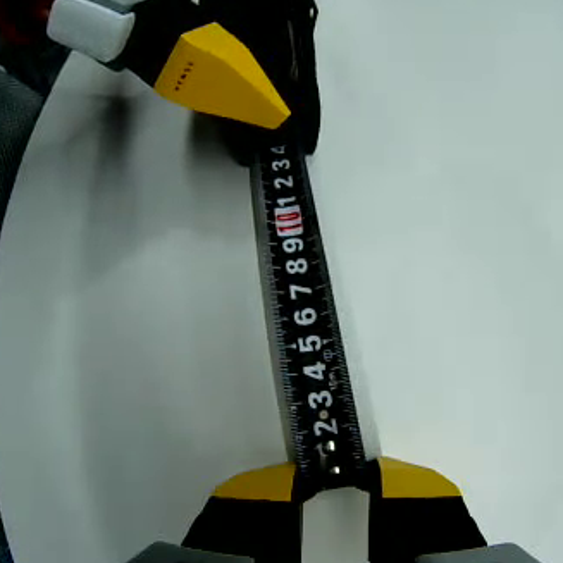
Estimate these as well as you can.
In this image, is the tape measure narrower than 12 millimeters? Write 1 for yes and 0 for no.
0
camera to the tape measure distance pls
118 millimeters
